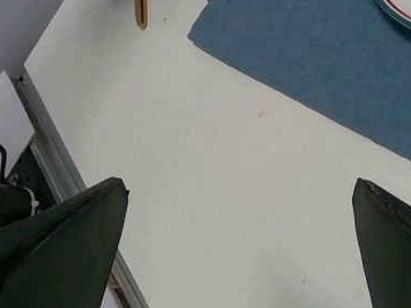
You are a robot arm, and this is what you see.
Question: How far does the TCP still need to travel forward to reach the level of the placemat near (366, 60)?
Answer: Approximately 17.6 centimetres.

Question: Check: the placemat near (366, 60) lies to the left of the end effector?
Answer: no

